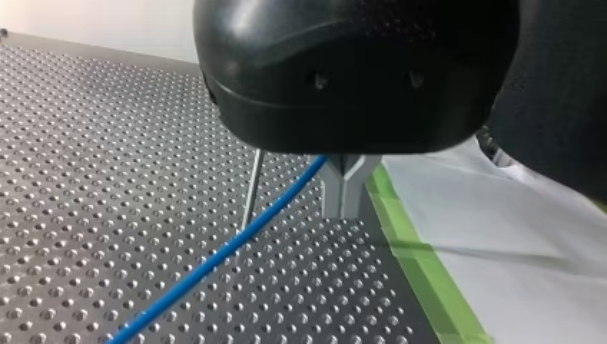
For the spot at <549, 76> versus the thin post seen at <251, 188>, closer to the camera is the thin post seen at <251, 188>.
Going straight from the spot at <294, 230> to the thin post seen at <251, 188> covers 77mm.
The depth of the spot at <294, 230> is 441mm.
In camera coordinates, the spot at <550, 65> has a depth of 730mm.
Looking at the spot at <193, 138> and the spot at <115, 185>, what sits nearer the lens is the spot at <115, 185>.
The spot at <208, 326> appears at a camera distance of 319mm.
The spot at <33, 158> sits 435mm from the camera.
